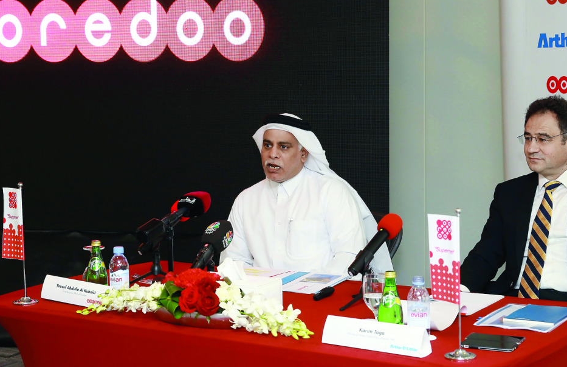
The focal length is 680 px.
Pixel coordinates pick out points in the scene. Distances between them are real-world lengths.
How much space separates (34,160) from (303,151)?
81.1 inches

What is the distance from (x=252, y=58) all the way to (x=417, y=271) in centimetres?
177

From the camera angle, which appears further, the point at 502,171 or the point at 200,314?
the point at 502,171

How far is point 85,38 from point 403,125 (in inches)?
86.6

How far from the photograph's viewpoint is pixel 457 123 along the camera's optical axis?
4369 mm

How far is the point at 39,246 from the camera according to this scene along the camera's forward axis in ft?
15.5

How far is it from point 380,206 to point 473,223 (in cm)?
69

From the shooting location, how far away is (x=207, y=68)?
4369 mm

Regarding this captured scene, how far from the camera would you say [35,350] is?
94.3 inches

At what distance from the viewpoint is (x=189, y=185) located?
443cm

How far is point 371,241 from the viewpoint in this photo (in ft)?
6.96

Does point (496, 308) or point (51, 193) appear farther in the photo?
point (51, 193)

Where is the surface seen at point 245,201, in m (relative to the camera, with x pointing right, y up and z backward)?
(-0.20, -0.10, -3.69)

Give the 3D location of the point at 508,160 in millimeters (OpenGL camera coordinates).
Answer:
(1259, 125, -3761)

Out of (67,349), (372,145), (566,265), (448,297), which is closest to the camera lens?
(448,297)

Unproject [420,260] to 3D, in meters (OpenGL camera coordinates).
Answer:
(0.91, -0.50, -4.47)

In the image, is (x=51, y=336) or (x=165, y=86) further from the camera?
(x=165, y=86)

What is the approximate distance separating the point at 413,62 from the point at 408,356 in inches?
120

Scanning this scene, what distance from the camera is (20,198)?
2559mm

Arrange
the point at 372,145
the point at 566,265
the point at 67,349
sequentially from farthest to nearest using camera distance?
the point at 372,145 > the point at 566,265 > the point at 67,349

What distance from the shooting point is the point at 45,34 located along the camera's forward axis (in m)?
4.60

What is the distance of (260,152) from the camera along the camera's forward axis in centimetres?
414

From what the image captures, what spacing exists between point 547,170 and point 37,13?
347cm
